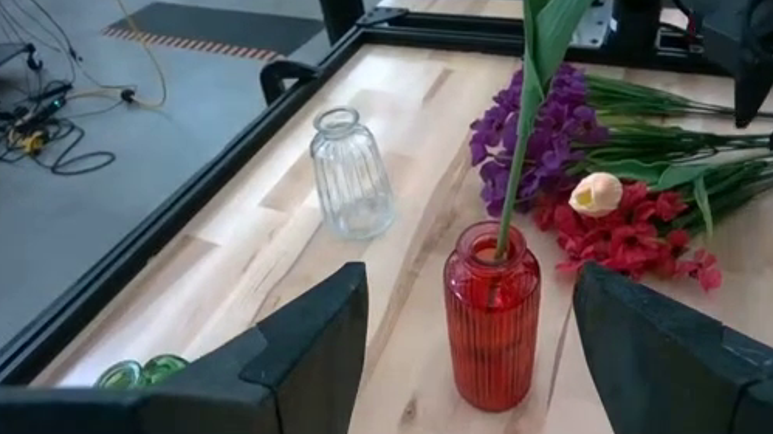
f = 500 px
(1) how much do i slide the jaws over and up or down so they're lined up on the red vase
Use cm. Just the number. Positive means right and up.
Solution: +2.0, -7.3
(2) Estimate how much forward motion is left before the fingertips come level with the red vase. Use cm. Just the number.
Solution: 12.1
